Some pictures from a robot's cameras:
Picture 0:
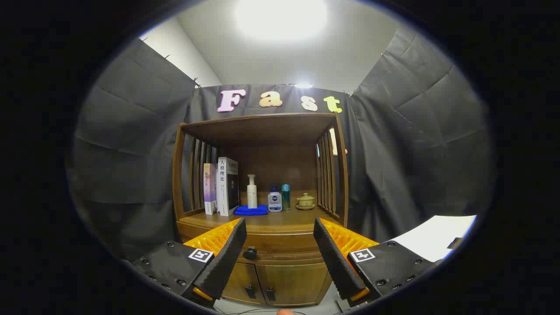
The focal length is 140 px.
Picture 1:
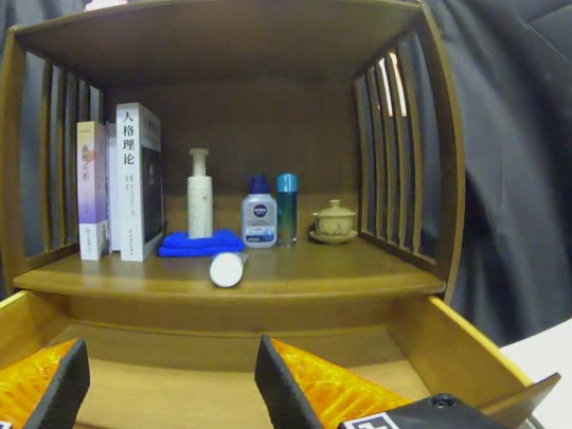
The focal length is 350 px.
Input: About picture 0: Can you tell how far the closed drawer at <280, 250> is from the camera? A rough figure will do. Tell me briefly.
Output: Roughly 36 centimeters from the viewpoint.
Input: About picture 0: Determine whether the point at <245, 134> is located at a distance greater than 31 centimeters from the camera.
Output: yes
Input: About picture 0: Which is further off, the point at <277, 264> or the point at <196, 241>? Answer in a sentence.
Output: That's the point at <277, 264>.
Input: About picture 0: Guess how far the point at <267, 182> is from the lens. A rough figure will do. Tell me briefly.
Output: Estimated at 80 centimeters.
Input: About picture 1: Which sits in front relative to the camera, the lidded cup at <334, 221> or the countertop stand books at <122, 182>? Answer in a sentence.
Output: The countertop stand books are closer to the camera.
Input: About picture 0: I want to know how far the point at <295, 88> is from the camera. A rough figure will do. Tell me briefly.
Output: 124 centimeters, roughly.
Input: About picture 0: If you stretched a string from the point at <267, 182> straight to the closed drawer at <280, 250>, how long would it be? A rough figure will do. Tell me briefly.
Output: ~48 centimeters
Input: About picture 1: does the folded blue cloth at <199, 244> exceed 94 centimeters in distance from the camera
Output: no
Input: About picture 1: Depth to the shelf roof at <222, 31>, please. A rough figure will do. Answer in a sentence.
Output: I'd say 44 centimeters.
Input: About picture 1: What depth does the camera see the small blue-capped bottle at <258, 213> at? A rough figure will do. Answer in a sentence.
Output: The small blue-capped bottle at <258, 213> sits about 59 centimeters away.
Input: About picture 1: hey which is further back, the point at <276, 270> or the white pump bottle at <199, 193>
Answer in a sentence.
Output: The white pump bottle at <199, 193>, it's more distant.
